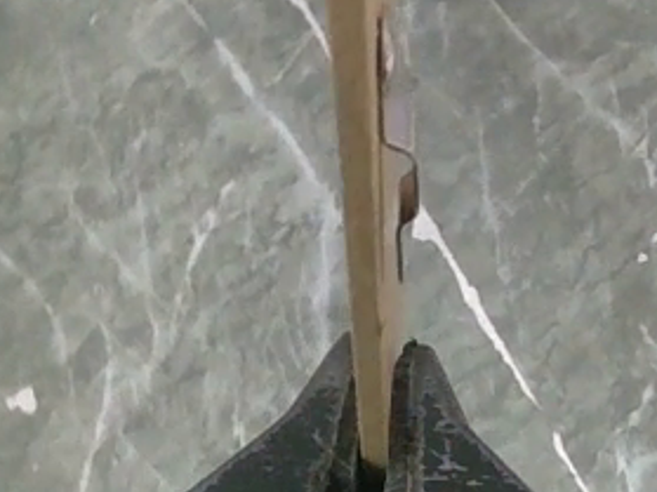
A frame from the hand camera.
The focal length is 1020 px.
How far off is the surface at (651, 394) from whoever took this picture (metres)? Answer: ~0.398 metres.
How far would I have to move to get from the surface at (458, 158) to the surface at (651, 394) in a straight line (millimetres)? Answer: ~126 millimetres.
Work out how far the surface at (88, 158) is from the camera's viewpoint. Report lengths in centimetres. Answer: ~45.0 centimetres.
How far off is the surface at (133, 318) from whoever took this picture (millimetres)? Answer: ~432 millimetres.
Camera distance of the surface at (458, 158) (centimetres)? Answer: ~43.0 centimetres.
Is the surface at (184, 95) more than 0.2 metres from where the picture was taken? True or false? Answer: True.
